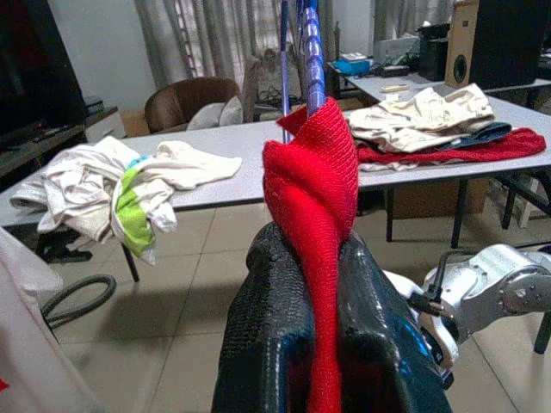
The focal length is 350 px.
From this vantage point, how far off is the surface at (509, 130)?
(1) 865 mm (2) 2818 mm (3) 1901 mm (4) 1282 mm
1
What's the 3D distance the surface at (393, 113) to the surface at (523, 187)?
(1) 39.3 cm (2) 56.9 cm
2
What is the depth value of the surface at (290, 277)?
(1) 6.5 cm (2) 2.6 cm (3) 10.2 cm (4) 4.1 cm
1
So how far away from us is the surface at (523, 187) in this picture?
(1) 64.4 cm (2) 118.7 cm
2
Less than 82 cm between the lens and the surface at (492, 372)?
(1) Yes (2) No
2
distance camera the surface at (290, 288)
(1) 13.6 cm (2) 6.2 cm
2
